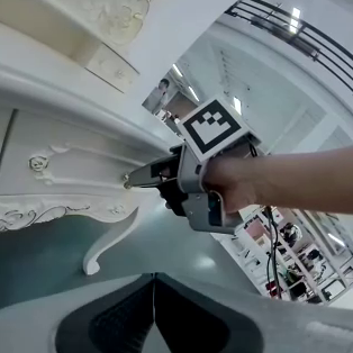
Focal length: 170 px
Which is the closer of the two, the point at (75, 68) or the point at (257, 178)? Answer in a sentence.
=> Depth-wise, of the point at (75, 68) and the point at (257, 178), the nearer is the point at (257, 178).
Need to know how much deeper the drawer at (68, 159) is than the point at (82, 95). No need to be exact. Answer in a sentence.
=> From the viewpoint, the drawer at (68, 159) is farther than the point at (82, 95) by approximately 5cm.
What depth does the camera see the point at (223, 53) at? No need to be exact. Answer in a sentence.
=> Seen from the camera, the point at (223, 53) lies at a depth of 296cm.
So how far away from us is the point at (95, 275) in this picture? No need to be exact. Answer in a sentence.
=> In this image, the depth of the point at (95, 275) is roughly 75cm.
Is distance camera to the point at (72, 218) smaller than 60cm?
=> No.
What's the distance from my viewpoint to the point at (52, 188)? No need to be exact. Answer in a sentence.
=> The distance between the camera and the point at (52, 188) comes out to 21cm.
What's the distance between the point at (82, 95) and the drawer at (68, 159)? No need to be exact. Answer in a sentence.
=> In the real scene, the point at (82, 95) and the drawer at (68, 159) are separated by 9cm, point to point.
